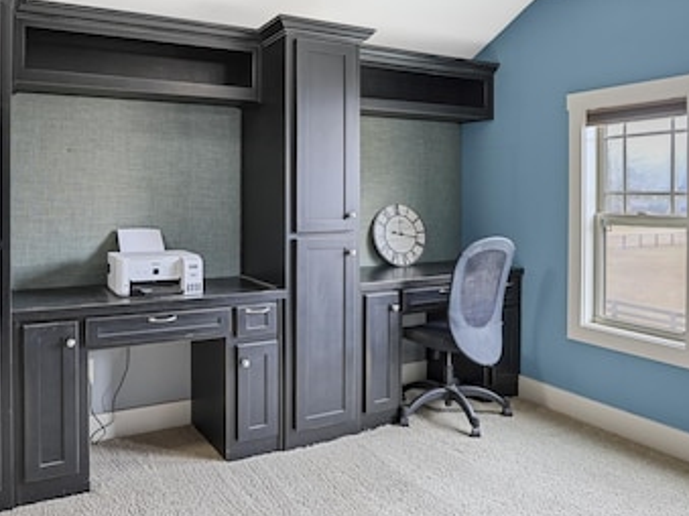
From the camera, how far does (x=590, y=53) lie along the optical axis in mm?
3470

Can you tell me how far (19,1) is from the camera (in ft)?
8.11

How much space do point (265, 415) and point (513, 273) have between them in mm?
1907

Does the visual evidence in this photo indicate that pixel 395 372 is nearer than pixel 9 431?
No

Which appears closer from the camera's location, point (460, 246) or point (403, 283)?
point (403, 283)

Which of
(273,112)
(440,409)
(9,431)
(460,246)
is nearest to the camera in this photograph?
(9,431)

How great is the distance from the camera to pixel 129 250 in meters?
3.13

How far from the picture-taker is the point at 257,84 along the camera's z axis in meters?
3.21

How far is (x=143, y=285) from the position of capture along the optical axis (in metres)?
2.92

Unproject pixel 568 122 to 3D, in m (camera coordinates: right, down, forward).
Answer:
(1.36, -0.84, 3.65)

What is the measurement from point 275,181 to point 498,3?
1.90 m

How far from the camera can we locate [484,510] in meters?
2.66

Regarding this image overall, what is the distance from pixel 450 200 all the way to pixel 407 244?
0.52 metres

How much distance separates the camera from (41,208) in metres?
2.99

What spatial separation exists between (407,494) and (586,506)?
751 mm

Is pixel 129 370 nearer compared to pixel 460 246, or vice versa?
pixel 129 370

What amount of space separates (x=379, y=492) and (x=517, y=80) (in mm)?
2721

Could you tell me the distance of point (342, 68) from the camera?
3176 mm

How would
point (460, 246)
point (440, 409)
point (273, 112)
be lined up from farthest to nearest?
point (460, 246)
point (440, 409)
point (273, 112)

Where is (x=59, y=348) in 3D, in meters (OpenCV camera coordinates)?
(-1.25, 0.39, 2.57)

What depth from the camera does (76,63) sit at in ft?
9.53

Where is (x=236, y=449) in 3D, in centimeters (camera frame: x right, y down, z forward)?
(-55, 95, 305)

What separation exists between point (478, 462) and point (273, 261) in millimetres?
1447
